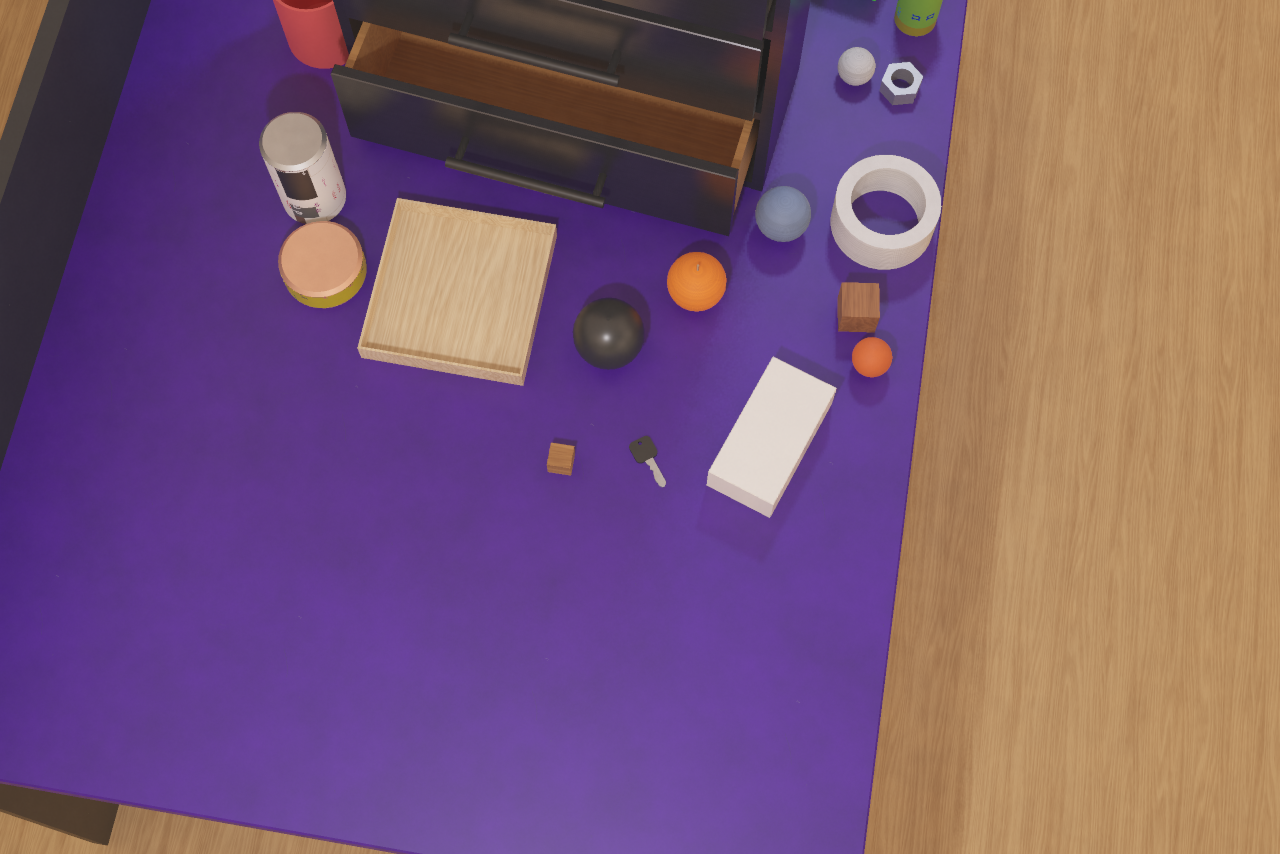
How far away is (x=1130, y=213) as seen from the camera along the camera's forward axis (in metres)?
2.415

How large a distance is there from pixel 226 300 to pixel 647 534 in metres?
0.495

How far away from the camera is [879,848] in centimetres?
210.4

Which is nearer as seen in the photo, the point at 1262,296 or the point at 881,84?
the point at 881,84

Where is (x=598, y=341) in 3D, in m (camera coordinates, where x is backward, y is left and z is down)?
(-1.596, 0.040, -0.083)

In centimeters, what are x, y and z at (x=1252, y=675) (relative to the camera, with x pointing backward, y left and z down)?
(-218.1, -81.0, 32.9)

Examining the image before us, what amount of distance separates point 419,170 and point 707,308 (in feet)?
1.129

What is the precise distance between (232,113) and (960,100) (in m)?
1.179

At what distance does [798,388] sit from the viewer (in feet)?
5.255

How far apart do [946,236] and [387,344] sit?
40.89 inches

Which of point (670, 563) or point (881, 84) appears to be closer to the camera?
point (670, 563)

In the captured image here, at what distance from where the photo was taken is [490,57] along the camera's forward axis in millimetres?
1761

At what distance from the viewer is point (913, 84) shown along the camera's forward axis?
5.724 feet

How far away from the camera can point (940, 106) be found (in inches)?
69.25

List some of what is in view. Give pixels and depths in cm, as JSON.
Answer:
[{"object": "block", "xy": [561, 459], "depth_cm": 159.7}]

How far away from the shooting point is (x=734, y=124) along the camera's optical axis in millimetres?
1734

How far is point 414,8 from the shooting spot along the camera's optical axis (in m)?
1.567

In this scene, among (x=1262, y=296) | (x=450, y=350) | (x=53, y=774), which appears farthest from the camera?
(x=1262, y=296)
